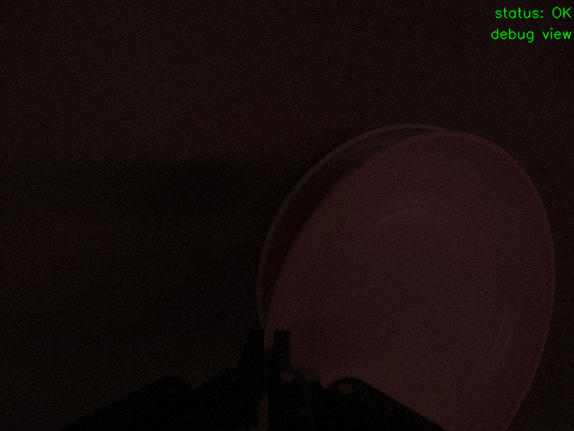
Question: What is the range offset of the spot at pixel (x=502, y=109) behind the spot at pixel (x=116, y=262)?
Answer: 2.5 inches

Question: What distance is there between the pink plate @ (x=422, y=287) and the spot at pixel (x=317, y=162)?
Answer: 3.8 inches

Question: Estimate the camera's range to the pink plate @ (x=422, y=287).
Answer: 7.7 inches

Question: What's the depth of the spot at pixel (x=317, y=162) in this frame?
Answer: 8.7 inches

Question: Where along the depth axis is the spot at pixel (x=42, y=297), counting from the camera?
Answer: 7.5 inches

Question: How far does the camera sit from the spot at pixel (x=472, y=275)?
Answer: 8.0 inches

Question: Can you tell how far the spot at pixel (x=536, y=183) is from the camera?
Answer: 11.6 inches

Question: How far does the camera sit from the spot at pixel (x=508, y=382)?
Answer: 8.0 inches

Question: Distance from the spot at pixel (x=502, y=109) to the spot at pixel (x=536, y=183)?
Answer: 3.1 inches

